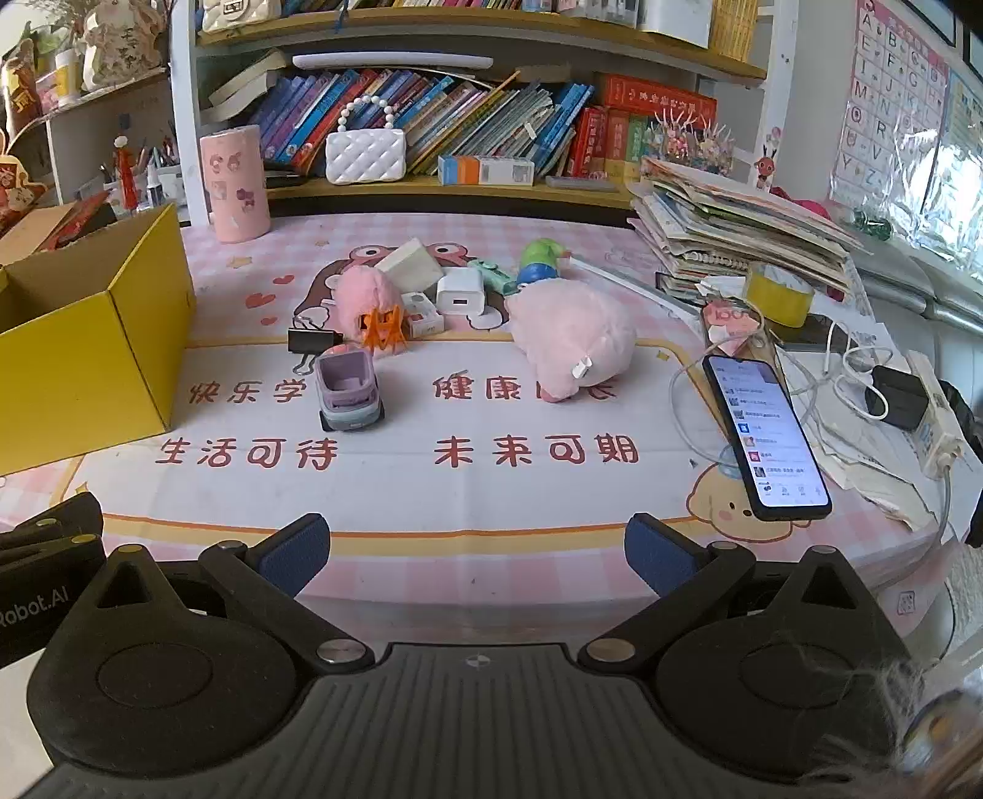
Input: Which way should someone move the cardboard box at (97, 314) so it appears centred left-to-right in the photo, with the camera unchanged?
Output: Right
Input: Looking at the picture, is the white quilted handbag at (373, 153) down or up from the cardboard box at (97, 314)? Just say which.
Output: Up
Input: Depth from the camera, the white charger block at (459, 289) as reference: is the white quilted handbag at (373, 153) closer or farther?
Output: Farther
